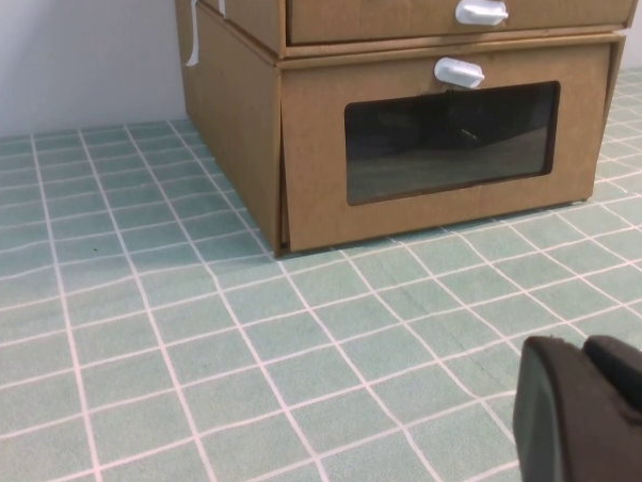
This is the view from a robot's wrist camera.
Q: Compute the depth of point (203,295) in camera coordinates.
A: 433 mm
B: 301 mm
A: A
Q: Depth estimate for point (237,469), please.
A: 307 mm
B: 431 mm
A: A
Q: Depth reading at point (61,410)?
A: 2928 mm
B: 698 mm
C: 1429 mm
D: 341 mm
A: D
